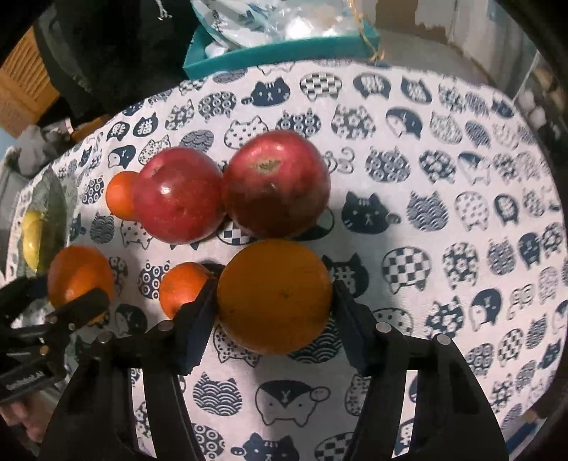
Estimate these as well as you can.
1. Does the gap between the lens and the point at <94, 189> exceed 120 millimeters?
yes
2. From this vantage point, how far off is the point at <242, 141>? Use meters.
Close to 0.189 meters.
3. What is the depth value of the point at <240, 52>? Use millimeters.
I'd say 267 millimeters.
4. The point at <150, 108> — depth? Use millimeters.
Close to 213 millimeters.
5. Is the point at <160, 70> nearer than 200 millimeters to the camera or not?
no
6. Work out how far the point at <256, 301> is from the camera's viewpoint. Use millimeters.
Around 95 millimeters.
